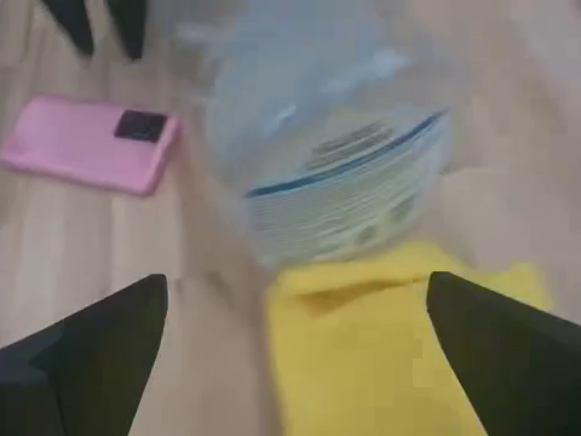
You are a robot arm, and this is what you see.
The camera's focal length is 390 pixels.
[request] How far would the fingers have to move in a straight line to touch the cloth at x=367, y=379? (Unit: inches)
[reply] I'd put it at 4.0 in.
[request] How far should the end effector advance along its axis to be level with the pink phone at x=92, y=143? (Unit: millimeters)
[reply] Roughly 218 mm.
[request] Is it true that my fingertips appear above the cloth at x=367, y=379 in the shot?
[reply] Yes.
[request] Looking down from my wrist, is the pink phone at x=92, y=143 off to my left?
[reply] yes
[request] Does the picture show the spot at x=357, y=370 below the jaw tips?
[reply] Yes.
